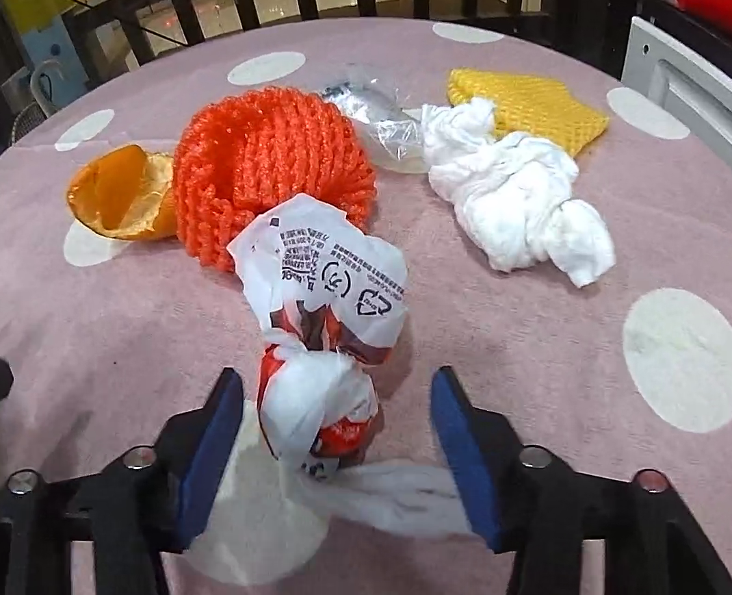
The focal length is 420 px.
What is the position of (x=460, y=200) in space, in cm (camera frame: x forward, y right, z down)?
(17.6, 4.1, -4.2)

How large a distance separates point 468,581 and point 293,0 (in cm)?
105.9

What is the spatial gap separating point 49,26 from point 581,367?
130.1 centimetres

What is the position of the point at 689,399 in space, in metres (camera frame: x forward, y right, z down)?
(0.128, 0.130, 0.042)

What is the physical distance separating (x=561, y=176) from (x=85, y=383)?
226mm

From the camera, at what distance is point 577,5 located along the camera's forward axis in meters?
0.795

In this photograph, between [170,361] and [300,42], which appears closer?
[170,361]

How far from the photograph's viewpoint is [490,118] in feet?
0.517

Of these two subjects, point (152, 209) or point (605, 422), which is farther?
point (152, 209)

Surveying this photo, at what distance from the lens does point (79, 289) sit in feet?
0.637

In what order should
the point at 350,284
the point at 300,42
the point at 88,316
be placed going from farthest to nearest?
the point at 300,42
the point at 88,316
the point at 350,284

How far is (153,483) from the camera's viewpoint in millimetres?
69

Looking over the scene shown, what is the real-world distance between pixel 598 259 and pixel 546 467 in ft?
0.329

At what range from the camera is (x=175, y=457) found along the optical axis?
2.99 inches

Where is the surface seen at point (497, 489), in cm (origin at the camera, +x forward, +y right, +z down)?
(7.2, 2.5, 3.7)

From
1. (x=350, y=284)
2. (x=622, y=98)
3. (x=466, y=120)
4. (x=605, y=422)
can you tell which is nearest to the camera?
(x=350, y=284)

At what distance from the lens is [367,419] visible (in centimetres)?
11.8

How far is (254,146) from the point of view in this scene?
146mm

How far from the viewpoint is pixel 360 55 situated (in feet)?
1.040

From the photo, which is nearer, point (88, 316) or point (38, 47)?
point (88, 316)

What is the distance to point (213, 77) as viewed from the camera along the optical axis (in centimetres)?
33.2

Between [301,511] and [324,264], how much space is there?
8.3cm

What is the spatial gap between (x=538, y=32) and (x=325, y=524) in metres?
1.235
